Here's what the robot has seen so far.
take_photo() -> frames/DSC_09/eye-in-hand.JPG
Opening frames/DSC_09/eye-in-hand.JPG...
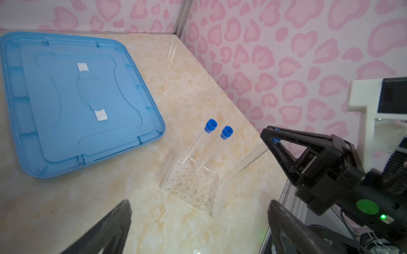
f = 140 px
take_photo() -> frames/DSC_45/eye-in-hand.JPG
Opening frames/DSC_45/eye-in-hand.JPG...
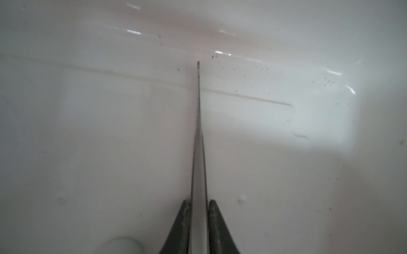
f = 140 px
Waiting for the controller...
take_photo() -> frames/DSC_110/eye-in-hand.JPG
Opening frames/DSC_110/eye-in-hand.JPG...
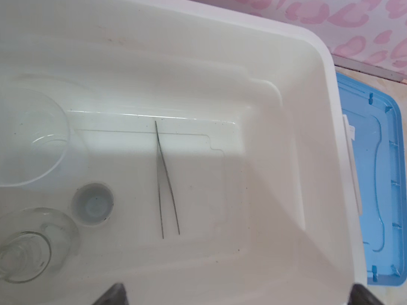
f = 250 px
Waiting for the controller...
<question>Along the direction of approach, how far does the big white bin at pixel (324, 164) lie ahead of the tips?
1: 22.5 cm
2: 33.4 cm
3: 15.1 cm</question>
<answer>3</answer>
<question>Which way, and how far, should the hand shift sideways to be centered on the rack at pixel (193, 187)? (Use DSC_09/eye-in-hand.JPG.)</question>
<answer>0.8 cm left.</answer>
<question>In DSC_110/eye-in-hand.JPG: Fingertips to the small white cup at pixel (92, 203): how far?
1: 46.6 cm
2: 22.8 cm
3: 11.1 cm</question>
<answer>2</answer>
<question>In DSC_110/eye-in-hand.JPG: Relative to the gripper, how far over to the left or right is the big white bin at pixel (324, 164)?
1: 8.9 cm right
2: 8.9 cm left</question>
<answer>1</answer>
